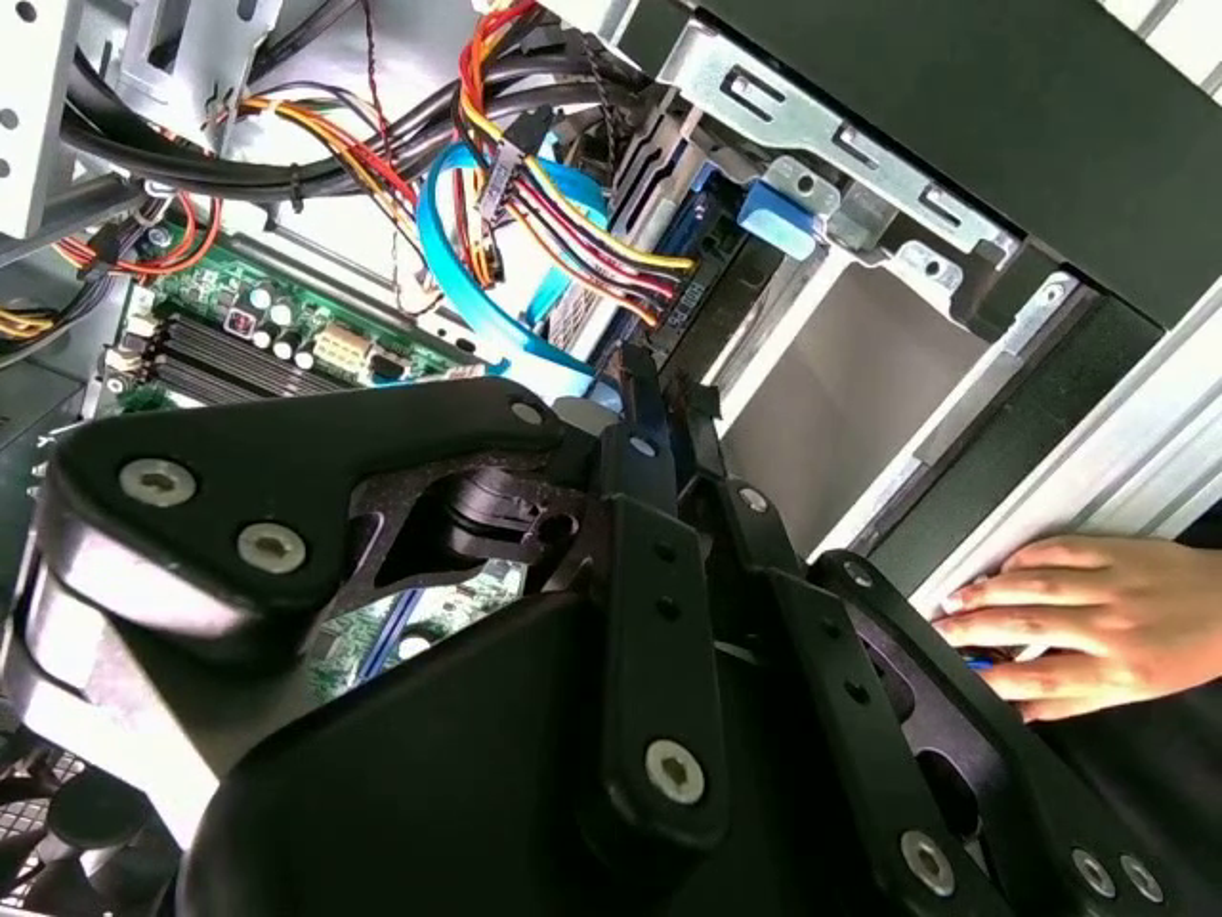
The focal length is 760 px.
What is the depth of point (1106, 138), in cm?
14.2
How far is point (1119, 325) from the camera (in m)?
0.16
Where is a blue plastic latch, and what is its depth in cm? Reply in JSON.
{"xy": [770, 214], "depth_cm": 15.7}
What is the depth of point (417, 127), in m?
0.24
